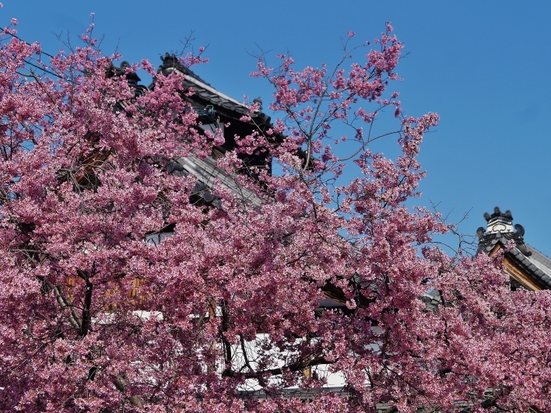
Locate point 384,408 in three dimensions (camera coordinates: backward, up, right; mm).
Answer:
(-10360, -3445, 1862)

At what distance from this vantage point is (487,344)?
23.5ft

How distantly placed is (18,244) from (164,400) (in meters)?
2.35

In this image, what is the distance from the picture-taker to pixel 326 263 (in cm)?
721

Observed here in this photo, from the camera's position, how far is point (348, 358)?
22.4 feet

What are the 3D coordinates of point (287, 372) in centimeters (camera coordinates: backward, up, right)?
(-751, -204, 15)

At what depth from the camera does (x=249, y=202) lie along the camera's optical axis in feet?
32.1

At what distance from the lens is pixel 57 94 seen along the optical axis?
10588 millimetres

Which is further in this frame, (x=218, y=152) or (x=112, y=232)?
(x=218, y=152)

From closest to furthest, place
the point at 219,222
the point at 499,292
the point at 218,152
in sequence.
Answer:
the point at 219,222, the point at 499,292, the point at 218,152

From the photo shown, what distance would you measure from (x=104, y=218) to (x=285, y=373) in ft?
9.53

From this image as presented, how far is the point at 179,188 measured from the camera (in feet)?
24.3

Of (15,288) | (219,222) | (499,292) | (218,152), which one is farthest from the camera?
(218,152)

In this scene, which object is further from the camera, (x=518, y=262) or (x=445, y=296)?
(x=518, y=262)

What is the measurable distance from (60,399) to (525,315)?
5763 mm

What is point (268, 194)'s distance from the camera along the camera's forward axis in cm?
999

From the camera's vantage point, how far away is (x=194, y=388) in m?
6.42

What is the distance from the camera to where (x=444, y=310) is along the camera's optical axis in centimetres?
728

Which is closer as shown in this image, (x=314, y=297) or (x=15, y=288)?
(x=15, y=288)

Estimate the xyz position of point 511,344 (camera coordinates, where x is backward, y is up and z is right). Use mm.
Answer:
(-7362, -1671, 2866)

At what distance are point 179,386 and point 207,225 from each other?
1.86 metres

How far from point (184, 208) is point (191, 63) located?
6.84 meters

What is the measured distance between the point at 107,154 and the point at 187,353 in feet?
11.3
